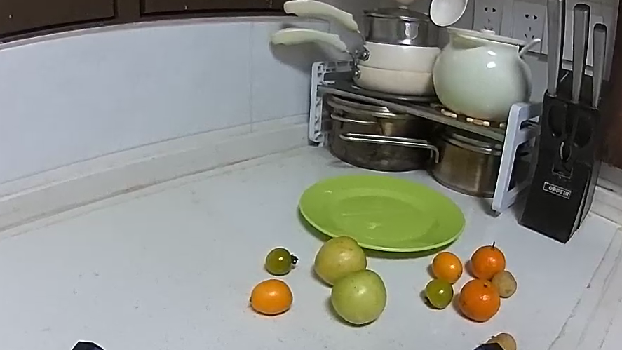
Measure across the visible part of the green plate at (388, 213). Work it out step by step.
Actual size: about 22.2 cm
Edges: (300, 198), (463, 228)
Apparent size = sqrt((463 - 300)^2 + (228 - 198)^2) = 166 px
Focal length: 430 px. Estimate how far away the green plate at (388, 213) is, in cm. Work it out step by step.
Depth = focal length * actual size / apparent size = 430 * 22.2 / 166 = 57.5 cm
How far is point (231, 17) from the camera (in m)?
0.67
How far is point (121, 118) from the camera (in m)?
0.61
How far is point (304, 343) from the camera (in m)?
0.37
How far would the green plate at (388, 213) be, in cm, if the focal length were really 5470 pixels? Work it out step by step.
Depth = focal length * actual size / apparent size = 5470 * 22.2 / 166 = 731.5 cm
